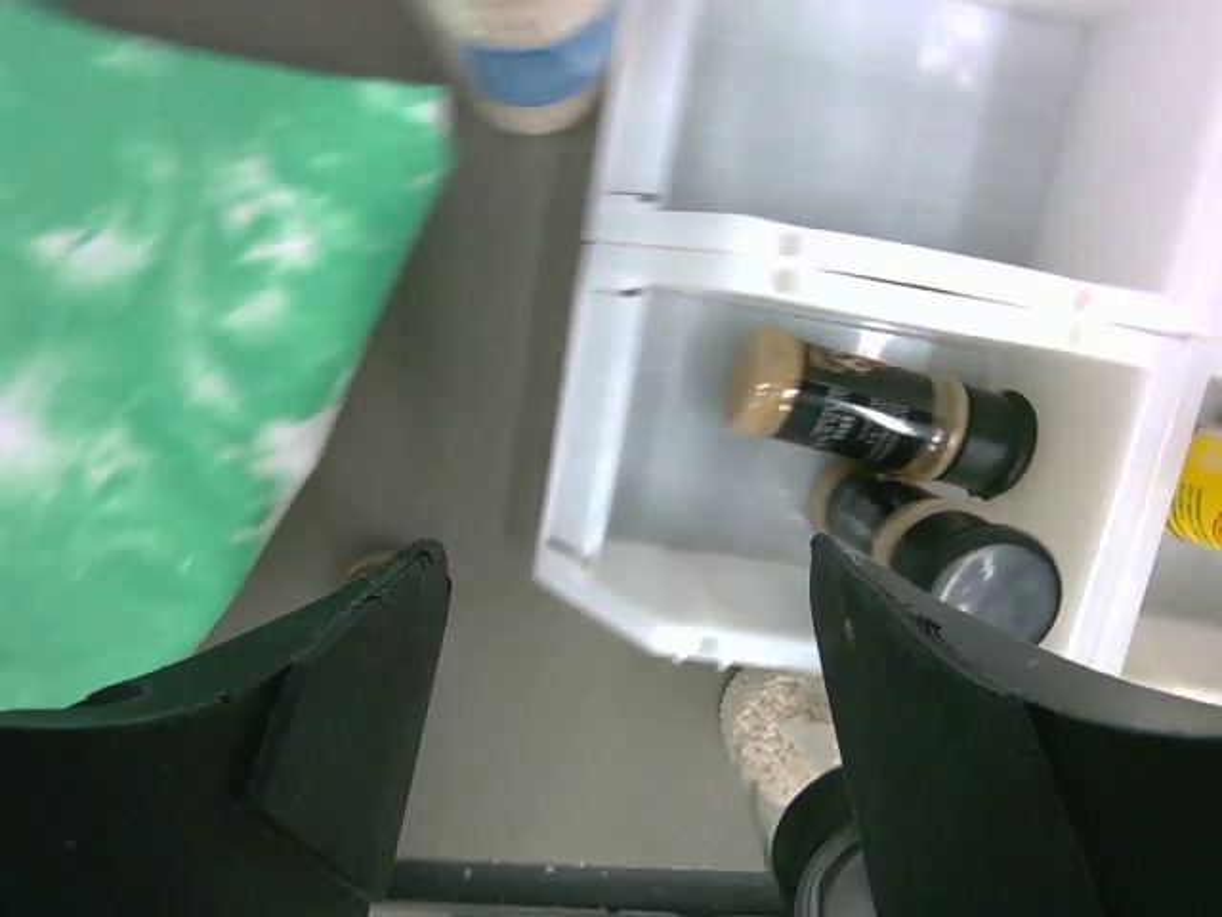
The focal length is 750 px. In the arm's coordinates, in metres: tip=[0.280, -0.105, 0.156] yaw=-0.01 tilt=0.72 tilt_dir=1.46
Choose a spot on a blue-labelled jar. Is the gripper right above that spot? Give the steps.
Blue-labelled jar: pixel (526, 58)
Where the gripper would land: (602, 467)
Error right in the image ~ -0.020 m
Error up in the image ~ 0.112 m
Image right, in the arm's axes = (cos(yaw), sin(yaw)) = (cos(-0.01), sin(-0.01)) = (1.000, -0.010)
Image up, in the arm's axes = (-sin(yaw), cos(yaw)) = (0.010, 1.000)
Move = error right * image right + error up * image up = -0.020 * (1.000, -0.010) + 0.112 * (0.010, 1.000) = (-0.019, 0.112) m
Goal = tip + move = (0.280, -0.105) + (-0.019, 0.112) = (0.261, 0.007) m
Distance to move = sqrt((-0.019)**2 + 0.112**2) = 0.114 m
Lined up (within 0.02 m)? 0.114 >= 0.02, so no
